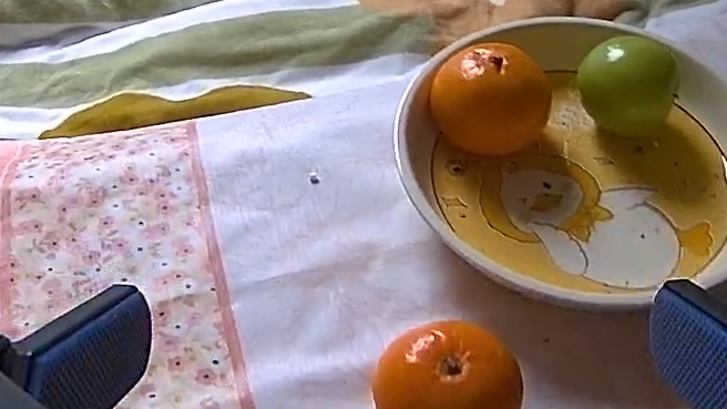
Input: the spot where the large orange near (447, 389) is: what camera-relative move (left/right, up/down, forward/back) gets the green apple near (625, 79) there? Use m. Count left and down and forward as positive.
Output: (+0.099, +0.120, -0.123)
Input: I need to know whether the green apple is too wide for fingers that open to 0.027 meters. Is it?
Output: Yes
